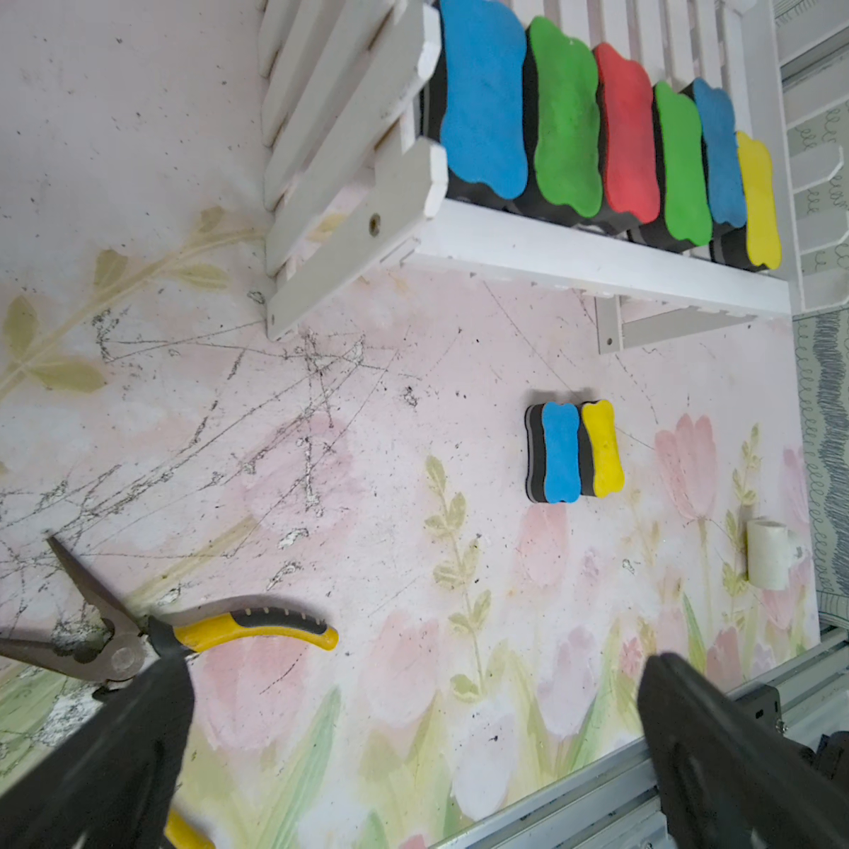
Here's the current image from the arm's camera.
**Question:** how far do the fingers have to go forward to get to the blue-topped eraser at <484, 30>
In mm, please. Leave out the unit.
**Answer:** 147

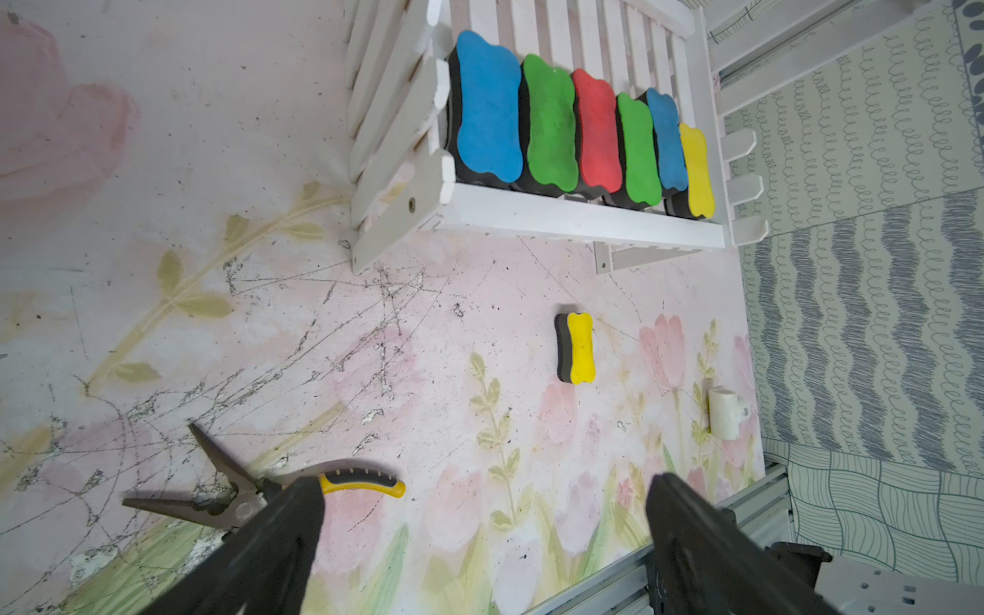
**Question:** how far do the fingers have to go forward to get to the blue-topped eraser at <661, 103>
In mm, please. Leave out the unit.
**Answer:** 230

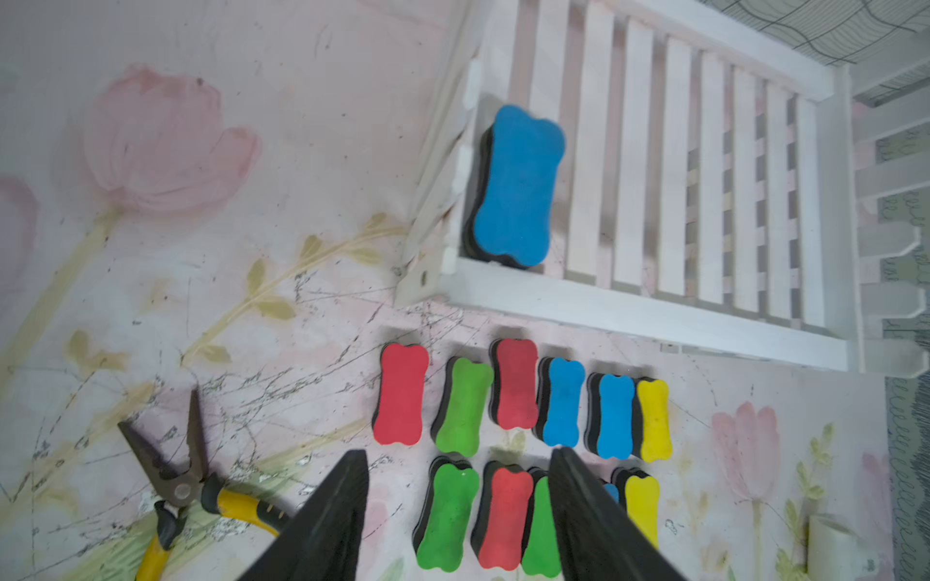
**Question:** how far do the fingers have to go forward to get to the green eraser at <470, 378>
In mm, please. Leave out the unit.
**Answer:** 148

